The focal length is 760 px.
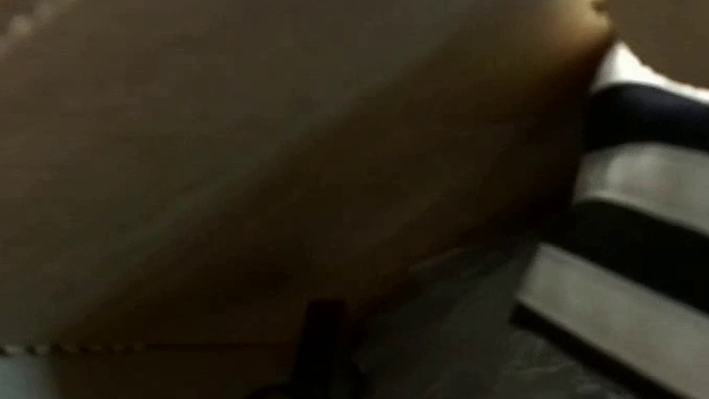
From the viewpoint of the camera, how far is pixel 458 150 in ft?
0.449

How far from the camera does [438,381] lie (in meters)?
0.205

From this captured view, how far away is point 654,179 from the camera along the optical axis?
0.110 meters

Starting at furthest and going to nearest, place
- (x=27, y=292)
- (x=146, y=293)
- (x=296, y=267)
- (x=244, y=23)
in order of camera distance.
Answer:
1. (x=296, y=267)
2. (x=146, y=293)
3. (x=27, y=292)
4. (x=244, y=23)

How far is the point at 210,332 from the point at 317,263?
2.6 centimetres

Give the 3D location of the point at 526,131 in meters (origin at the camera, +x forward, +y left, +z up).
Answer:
(0.147, -0.033, 0.013)

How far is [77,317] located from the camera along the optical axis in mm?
114

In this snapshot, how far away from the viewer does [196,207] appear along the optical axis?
0.103m

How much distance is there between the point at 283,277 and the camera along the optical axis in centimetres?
14.9

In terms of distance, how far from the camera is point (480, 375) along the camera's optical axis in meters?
0.197

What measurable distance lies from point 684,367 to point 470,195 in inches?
2.98

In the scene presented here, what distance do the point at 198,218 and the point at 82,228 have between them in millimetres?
17

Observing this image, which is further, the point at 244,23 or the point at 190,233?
the point at 190,233

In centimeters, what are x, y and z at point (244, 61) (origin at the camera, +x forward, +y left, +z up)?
(8.0, 1.1, 1.4)

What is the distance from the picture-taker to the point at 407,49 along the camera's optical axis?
3.73 inches

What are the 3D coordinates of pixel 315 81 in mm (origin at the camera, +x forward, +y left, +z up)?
(90, 4, 14)

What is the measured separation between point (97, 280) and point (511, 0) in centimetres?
6.6

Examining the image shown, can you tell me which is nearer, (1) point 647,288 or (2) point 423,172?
(1) point 647,288

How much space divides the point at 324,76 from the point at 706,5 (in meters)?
0.052

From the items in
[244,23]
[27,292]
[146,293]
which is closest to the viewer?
[244,23]

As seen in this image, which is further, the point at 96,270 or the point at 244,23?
the point at 96,270

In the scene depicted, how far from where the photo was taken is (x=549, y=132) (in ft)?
0.510
